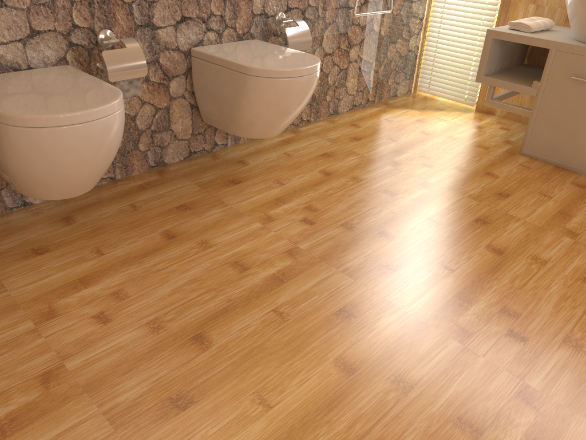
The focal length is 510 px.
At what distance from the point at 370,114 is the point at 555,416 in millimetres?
2181

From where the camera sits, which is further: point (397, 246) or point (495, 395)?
point (397, 246)

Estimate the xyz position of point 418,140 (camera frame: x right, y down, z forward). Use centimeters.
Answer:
(68, -43, 276)

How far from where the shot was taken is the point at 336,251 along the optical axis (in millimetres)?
1779

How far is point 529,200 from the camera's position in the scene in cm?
220

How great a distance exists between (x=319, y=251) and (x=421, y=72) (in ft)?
7.08

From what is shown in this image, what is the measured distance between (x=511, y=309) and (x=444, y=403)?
471mm

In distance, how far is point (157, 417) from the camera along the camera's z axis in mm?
1157

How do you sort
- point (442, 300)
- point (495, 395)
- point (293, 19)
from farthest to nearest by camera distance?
point (293, 19) → point (442, 300) → point (495, 395)

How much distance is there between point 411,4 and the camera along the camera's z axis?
3.10m

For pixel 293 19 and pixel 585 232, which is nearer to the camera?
pixel 585 232

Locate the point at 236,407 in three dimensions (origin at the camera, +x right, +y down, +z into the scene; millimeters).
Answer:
(-132, 439, 1193)

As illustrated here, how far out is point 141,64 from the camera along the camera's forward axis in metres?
1.85

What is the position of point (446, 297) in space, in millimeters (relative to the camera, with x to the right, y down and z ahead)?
(479, 243, 1588)

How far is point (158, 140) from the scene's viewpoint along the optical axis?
221 centimetres

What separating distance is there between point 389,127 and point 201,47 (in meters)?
1.23

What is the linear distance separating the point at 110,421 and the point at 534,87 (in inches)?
93.0

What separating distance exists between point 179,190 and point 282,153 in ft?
1.99

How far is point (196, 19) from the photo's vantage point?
211 centimetres

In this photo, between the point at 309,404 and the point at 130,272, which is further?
the point at 130,272

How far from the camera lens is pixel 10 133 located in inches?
54.3

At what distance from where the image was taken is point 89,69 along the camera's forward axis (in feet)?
6.15

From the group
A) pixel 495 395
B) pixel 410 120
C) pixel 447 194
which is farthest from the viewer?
pixel 410 120
